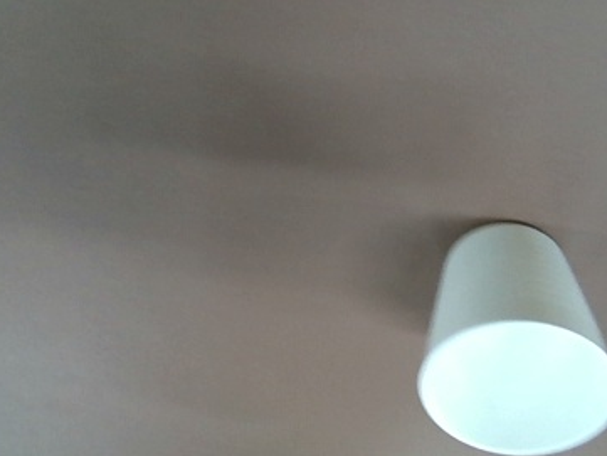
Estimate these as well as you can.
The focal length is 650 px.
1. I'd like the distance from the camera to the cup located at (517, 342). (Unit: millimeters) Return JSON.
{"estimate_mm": 239}
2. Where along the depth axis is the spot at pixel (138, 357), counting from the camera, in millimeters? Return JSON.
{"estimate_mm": 404}
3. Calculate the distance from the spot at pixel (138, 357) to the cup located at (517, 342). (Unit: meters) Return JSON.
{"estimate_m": 0.248}
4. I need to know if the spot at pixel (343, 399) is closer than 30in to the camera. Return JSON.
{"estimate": true}
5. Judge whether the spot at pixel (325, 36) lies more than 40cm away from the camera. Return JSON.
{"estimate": false}
